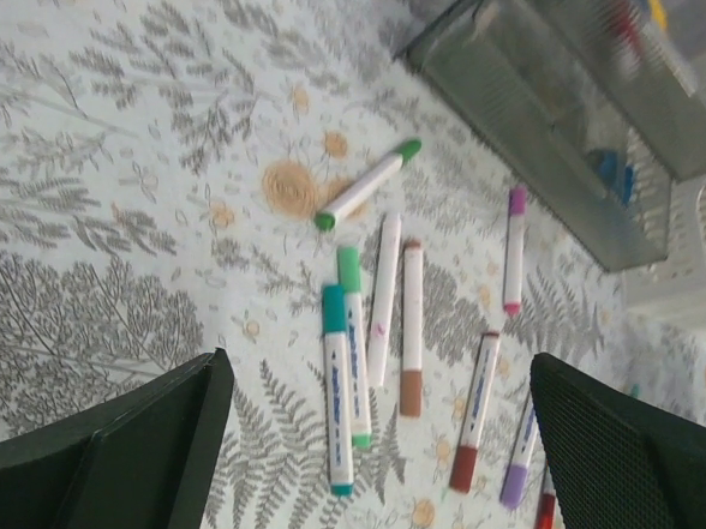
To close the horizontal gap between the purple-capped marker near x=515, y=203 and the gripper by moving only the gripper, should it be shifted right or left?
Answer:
Right.
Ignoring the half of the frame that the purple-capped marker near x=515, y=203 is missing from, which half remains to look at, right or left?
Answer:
Right.
